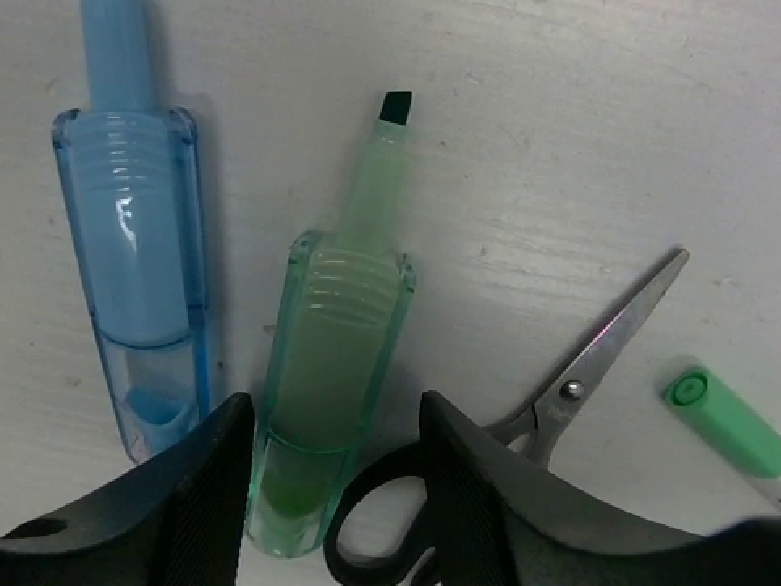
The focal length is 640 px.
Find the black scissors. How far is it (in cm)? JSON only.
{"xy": [548, 415], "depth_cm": 15.2}
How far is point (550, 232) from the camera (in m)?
0.135
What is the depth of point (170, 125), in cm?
11.7
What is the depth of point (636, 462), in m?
0.160
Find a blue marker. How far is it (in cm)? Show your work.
Pixel: (131, 245)
Edge pixels: (66, 203), (199, 175)
Size in pixels = √((199 - 66)² + (203 - 175)²) = 136 px
Physical size ≈ 2.6 cm
Depth = focal length × physical size / size in pixels = 640 × 2.6 / 136 = 12.2 cm
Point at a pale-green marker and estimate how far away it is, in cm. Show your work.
Pixel: (338, 350)
Edge pixels: (278, 312), (399, 335)
Size in pixels = √((399 - 278)² + (335 - 312)²) = 123 px
Physical size ≈ 2.7 cm
Depth = focal length × physical size / size in pixels = 640 × 2.7 / 123 = 14.0 cm
